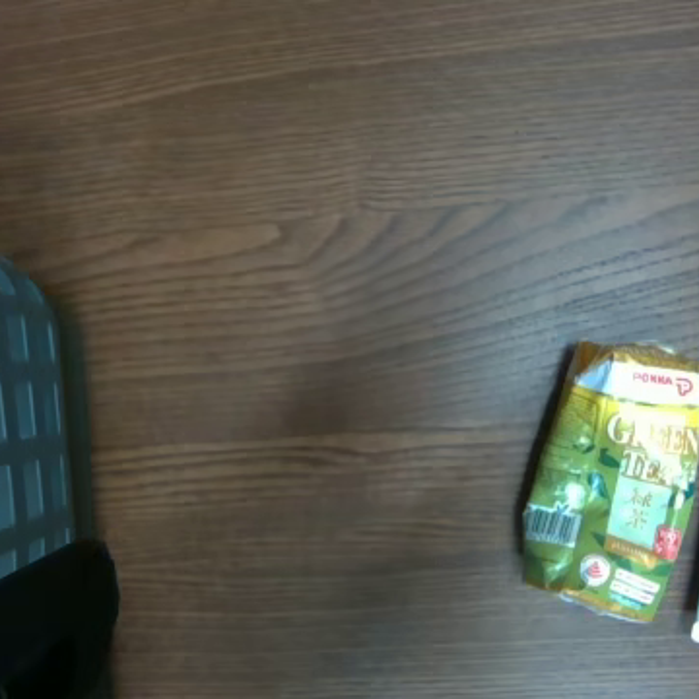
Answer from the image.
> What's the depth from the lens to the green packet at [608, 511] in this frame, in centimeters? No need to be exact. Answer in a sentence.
The z-distance from the camera to the green packet at [608, 511] is 31 centimeters.
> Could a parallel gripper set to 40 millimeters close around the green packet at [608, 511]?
Nope.
